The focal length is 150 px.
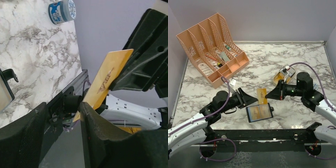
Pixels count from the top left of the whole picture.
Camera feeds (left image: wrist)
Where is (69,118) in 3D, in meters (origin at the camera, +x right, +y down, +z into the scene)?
(-0.056, 0.125, 0.552)

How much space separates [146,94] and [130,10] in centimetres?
37.7

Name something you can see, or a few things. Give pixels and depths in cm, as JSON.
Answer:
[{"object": "small blue-and-white tub", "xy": [62, 10], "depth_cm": 46.3}, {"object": "card", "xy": [106, 78], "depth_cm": 15.9}]

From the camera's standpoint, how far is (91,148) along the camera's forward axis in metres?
0.074

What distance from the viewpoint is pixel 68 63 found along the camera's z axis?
611 mm

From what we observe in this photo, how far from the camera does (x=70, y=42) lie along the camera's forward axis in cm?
63.1

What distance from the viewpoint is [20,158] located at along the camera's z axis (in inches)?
2.53

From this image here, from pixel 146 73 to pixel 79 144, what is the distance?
54.3cm

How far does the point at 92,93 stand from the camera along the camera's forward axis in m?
0.164

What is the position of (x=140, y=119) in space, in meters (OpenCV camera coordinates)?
(0.176, 0.113, 0.494)

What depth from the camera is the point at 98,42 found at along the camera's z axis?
2.372 ft

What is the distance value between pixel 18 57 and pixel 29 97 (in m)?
0.101

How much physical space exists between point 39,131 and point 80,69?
2.134ft

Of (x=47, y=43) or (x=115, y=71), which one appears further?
(x=47, y=43)

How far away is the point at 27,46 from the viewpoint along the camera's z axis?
1.209 feet

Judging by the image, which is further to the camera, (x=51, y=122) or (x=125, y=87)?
(x=51, y=122)

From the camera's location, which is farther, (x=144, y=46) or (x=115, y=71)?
(x=144, y=46)

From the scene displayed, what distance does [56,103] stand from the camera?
487mm
